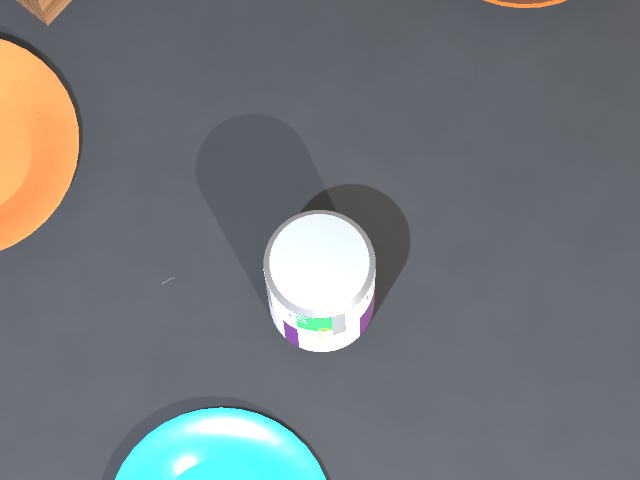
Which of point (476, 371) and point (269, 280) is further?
point (476, 371)

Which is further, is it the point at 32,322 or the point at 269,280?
the point at 32,322

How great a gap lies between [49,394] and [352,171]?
0.880 ft

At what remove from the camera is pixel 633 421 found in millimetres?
1459

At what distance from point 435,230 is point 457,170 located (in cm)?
4.8

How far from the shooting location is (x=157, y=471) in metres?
1.444

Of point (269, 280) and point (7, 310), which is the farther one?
point (7, 310)

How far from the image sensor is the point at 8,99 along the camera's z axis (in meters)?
1.524

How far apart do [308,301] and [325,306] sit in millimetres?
12

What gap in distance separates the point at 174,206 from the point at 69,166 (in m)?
0.080

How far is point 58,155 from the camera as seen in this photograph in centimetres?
150.1

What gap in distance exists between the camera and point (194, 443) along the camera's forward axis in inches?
57.04

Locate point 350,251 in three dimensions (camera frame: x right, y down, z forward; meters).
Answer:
(0.020, 0.008, 1.381)

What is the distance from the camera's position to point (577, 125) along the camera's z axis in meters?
1.518

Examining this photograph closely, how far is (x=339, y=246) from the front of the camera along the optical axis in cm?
138.2

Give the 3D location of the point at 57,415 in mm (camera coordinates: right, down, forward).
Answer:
(-183, 123, 1466)

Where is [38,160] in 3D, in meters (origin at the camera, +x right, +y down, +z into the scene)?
(-0.203, -0.057, 1.510)

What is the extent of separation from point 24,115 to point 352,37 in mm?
246

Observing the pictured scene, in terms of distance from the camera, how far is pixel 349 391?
4.815ft

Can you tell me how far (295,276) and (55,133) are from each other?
0.240 metres

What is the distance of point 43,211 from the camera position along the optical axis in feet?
4.871
